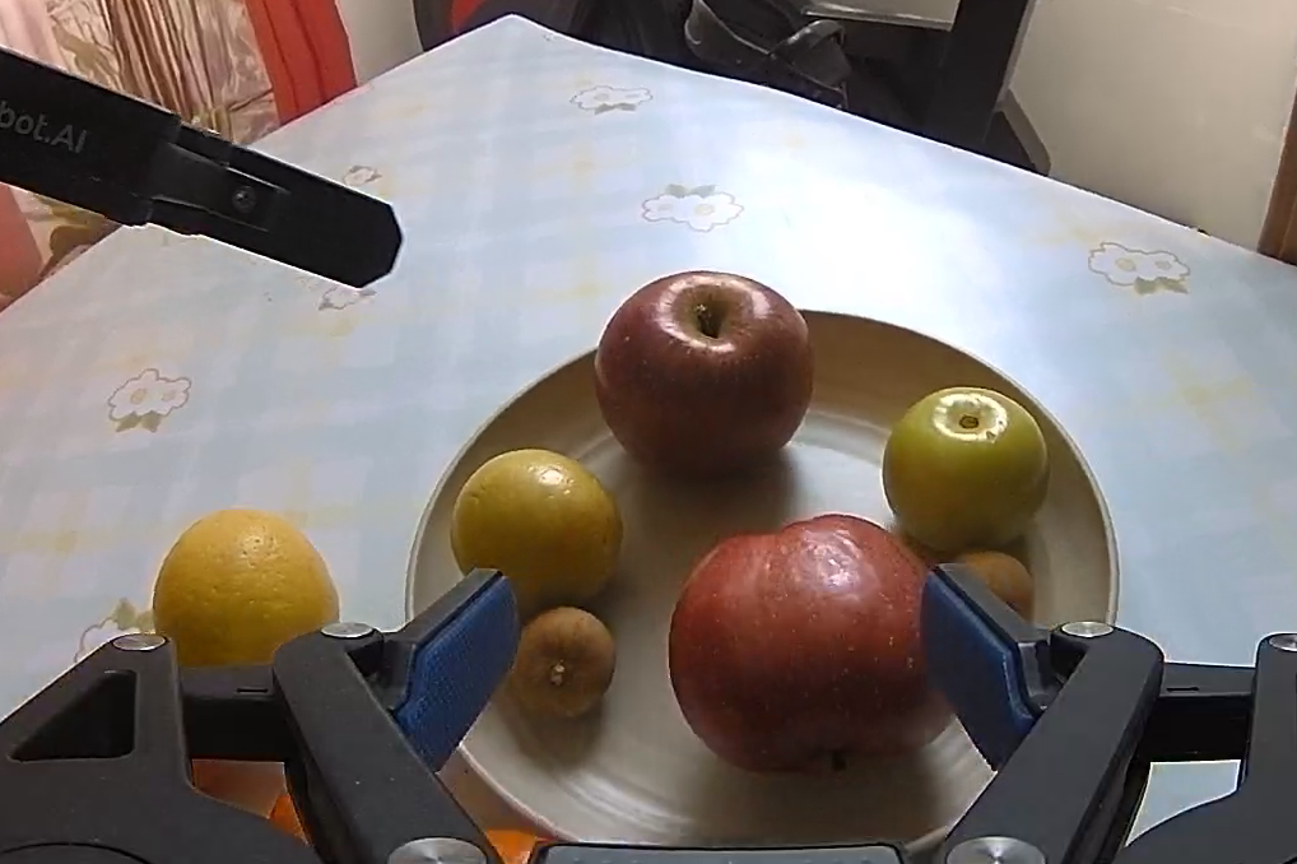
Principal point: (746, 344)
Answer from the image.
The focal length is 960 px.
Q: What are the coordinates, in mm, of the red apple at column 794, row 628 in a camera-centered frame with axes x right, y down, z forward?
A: [14, 54, 187]
